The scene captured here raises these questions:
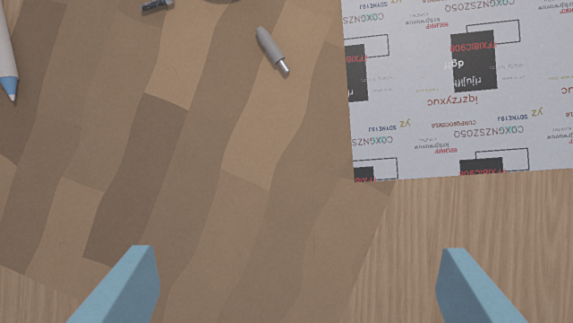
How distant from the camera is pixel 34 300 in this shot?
34.6 cm

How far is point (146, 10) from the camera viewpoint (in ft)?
1.062

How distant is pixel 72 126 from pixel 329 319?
0.263 m

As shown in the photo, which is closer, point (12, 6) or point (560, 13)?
point (560, 13)

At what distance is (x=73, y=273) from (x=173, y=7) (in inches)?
9.28

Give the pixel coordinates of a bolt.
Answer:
(156, 4)

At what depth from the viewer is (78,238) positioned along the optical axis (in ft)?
1.113

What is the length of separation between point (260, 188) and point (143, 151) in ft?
0.335

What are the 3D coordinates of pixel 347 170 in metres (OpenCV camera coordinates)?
(0.047, 0.007, 0.310)

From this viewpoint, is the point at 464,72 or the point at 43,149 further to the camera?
the point at 43,149

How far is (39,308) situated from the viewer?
34.5cm

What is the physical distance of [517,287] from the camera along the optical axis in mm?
296

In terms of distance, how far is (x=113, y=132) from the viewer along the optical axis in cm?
33.4

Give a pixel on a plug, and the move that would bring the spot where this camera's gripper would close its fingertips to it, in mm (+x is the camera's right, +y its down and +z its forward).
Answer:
[272,48], offset (-13, -111, 211)

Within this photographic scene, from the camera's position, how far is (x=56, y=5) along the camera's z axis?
0.338 metres

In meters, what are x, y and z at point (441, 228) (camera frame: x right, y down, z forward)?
(0.116, 0.050, 0.302)

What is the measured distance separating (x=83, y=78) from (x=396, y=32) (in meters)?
0.255

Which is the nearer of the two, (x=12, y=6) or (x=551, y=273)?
(x=551, y=273)

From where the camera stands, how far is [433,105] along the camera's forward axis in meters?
0.301
